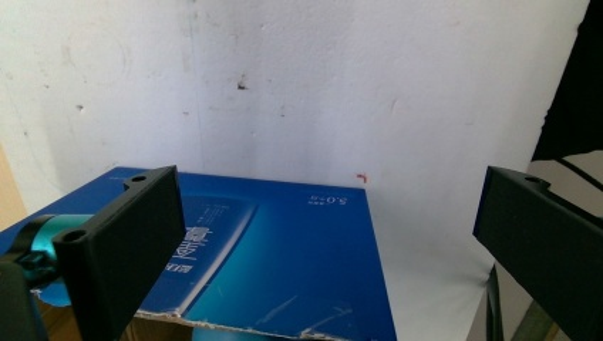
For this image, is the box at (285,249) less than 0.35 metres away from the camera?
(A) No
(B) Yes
(B)
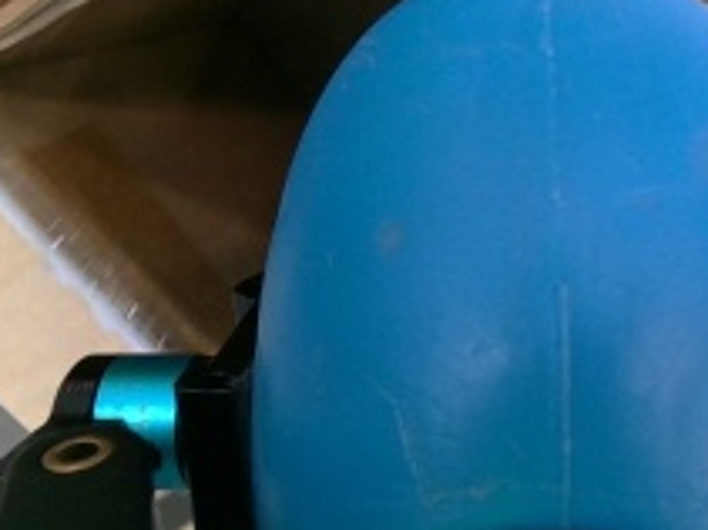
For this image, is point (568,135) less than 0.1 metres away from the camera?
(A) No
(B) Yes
(B)
